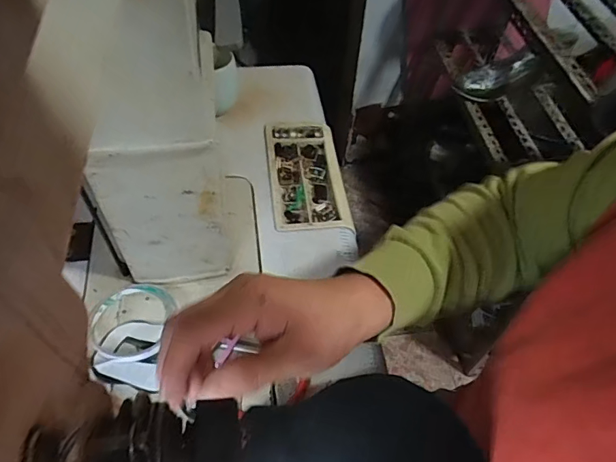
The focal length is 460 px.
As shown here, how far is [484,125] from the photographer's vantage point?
1.032 meters

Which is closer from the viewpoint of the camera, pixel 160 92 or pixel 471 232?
pixel 160 92

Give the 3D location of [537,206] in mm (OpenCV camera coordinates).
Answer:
(169, -18, 341)

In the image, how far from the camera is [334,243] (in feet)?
1.765

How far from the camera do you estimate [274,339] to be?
0.783 feet

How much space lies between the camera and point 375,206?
154.9cm

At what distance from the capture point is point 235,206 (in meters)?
0.554

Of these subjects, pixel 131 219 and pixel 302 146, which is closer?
pixel 131 219

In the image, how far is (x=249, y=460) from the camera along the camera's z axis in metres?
0.302

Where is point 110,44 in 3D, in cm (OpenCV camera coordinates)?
(-12.0, -11.3, 28.1)

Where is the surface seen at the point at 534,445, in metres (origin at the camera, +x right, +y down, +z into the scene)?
(0.113, 0.107, 0.231)

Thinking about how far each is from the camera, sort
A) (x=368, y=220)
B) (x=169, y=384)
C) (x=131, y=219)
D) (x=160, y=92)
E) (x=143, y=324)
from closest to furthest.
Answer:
(x=169, y=384)
(x=160, y=92)
(x=131, y=219)
(x=143, y=324)
(x=368, y=220)

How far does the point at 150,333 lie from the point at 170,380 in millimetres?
233

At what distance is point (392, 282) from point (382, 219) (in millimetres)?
1240

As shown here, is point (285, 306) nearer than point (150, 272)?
Yes

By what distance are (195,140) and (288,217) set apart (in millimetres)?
240

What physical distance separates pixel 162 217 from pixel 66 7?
0.593ft

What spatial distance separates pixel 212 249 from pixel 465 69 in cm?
126.4

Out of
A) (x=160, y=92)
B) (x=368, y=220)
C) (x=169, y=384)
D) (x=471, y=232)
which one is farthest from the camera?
(x=368, y=220)

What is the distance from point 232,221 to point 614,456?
0.427 metres

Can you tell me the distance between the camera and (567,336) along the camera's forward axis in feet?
0.829

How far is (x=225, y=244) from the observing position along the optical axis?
0.463 m

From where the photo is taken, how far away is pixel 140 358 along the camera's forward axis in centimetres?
42.2
